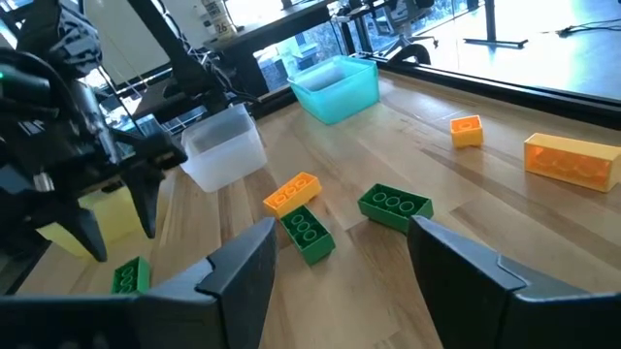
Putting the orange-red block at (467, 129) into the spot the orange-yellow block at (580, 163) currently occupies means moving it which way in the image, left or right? Right.
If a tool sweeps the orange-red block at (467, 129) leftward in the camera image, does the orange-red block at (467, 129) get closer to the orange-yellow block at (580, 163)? No.
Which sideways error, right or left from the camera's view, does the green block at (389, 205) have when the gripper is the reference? Right.
